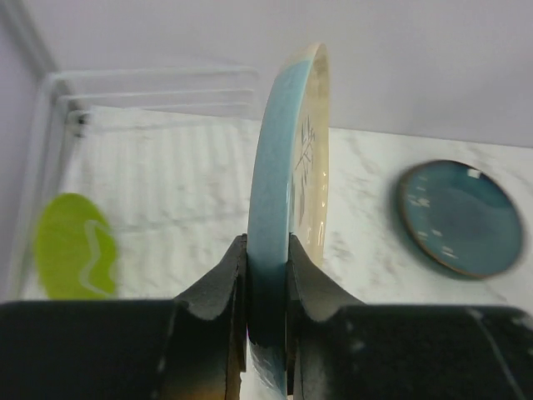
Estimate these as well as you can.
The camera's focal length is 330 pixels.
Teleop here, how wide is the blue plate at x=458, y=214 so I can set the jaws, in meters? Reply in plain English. The blue plate at x=458, y=214 has a width of 0.212 m.
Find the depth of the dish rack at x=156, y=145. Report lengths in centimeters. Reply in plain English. The distance between the lens and the dish rack at x=156, y=145 is 56.2 cm.
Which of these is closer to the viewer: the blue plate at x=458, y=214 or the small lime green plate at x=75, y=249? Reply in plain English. Of the blue plate at x=458, y=214 and the small lime green plate at x=75, y=249, the shallower in depth is the small lime green plate.
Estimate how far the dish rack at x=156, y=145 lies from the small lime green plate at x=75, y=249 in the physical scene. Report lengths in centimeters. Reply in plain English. The small lime green plate at x=75, y=249 and the dish rack at x=156, y=145 are 24.9 cm apart.
